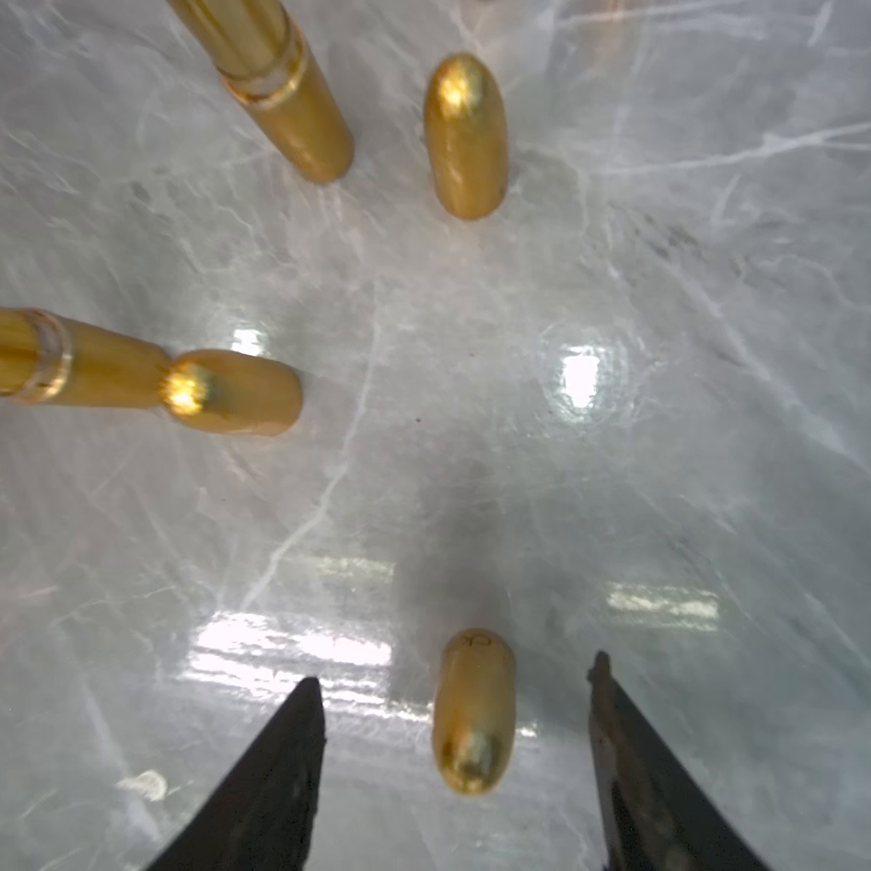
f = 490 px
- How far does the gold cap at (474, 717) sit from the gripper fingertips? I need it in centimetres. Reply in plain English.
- The distance separating the gold cap at (474, 717) from the fingertips is 0.5 centimetres.
